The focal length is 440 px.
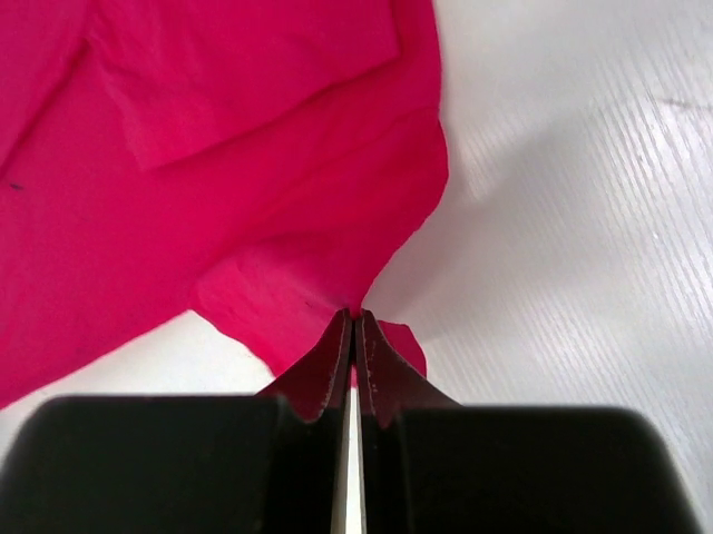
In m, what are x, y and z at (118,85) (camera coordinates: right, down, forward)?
(-0.160, -0.125, 0.287)

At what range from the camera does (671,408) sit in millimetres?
204

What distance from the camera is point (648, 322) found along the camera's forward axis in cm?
19.8

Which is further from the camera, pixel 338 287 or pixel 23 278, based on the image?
pixel 23 278

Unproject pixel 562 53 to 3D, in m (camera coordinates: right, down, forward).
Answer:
(0.088, -0.094, 0.185)

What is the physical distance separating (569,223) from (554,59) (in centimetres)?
7.2

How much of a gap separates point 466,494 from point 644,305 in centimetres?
20.8

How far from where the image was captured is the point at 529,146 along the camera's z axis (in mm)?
200

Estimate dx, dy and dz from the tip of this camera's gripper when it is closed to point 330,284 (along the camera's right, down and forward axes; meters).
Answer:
(-0.014, -0.011, 0.091)

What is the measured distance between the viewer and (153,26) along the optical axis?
265 mm

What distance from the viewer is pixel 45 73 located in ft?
1.039

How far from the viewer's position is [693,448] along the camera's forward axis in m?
0.205

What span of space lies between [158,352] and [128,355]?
1.56 inches

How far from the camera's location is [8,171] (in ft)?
1.212

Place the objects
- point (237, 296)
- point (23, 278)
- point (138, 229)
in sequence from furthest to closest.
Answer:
point (23, 278) > point (138, 229) > point (237, 296)

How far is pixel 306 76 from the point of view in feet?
0.756

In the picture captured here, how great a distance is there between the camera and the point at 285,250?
25.6cm

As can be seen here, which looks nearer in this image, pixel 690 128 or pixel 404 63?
pixel 690 128

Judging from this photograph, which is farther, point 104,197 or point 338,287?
point 104,197

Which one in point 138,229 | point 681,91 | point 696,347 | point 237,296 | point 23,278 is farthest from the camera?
point 23,278

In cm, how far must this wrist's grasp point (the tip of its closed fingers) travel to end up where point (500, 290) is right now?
10.5

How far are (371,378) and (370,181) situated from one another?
15.8cm

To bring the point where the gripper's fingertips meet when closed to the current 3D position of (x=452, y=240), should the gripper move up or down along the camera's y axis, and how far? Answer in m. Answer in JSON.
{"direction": "up", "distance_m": 0.034}

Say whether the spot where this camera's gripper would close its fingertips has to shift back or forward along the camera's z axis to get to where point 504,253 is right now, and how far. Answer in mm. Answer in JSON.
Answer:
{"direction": "forward", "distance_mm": 68}

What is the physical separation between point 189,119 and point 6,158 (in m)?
0.217

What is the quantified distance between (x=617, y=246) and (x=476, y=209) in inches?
2.58

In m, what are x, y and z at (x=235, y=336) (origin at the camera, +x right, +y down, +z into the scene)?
(-0.084, 0.044, 0.299)
